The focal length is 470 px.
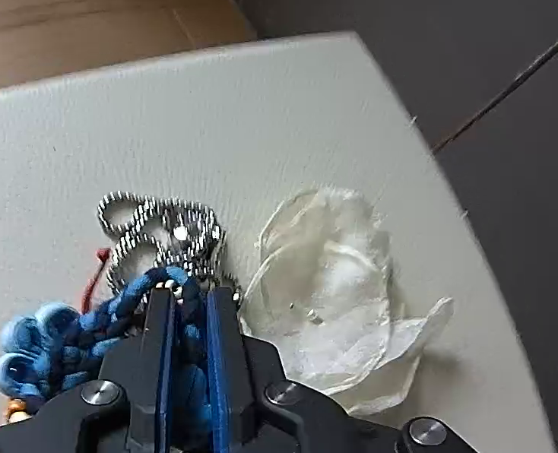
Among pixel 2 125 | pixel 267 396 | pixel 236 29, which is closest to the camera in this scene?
pixel 267 396

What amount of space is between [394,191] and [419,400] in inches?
3.67

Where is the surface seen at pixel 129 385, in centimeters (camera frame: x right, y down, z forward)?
(-2.7, 3.1, 8.3)

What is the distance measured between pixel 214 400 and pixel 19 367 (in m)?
0.06

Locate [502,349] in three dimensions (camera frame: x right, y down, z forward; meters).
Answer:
(0.112, 0.062, 0.209)

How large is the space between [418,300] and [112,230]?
0.13 metres

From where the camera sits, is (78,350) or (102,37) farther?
(102,37)

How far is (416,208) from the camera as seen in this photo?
215 mm

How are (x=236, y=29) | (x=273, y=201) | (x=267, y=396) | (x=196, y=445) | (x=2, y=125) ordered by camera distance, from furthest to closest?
1. (x=236, y=29)
2. (x=273, y=201)
3. (x=2, y=125)
4. (x=196, y=445)
5. (x=267, y=396)

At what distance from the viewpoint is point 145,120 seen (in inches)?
6.79

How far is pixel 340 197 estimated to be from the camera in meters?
0.18

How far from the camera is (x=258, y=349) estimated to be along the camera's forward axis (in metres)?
0.10

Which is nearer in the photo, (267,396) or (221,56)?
(267,396)

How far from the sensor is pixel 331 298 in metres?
0.17

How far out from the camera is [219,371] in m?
0.09

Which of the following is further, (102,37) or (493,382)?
(102,37)

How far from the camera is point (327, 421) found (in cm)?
7.9

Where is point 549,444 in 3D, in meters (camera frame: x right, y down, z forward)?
(0.152, 0.119, 0.204)

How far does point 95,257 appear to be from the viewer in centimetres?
14.7

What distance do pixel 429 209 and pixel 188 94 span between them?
0.406 ft

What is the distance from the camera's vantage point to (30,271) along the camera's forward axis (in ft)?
0.45

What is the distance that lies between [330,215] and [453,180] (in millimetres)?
498

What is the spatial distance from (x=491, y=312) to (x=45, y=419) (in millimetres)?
205
